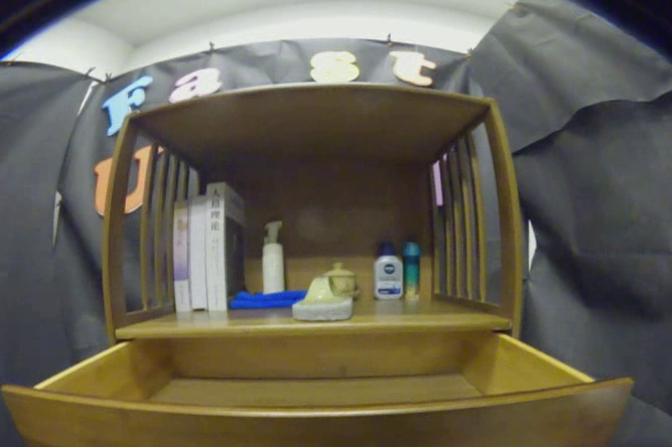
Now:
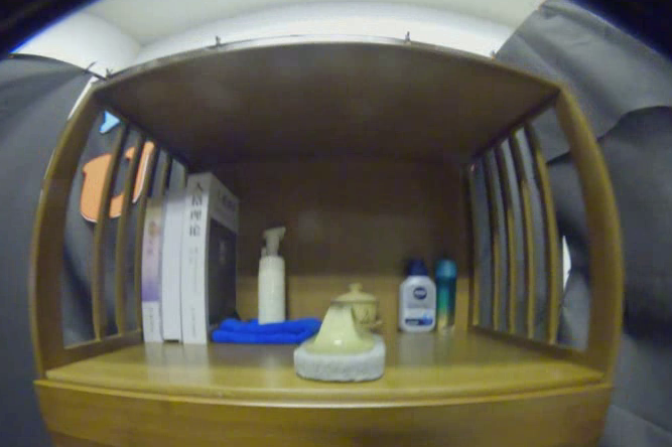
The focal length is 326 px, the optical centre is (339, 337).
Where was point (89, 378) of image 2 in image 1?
[151, 329]
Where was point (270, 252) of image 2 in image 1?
[271, 240]
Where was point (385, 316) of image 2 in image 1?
[362, 287]
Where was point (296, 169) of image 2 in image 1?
[289, 173]
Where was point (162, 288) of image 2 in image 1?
[191, 270]
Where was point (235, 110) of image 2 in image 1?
[240, 132]
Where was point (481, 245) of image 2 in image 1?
[438, 230]
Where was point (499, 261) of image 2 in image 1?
[449, 242]
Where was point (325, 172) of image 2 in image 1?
[313, 175]
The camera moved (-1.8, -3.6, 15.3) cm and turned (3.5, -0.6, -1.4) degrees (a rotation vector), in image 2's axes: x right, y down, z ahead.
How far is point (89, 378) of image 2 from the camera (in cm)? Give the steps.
Match in image 1: (151, 329)
Lens distortion: too large to triangulate
Depth by eye ≈ 22.3 cm
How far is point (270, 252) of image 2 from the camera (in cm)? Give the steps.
Match in image 1: (271, 240)
Lens distortion: too large to triangulate
Depth by eye ≈ 51.4 cm
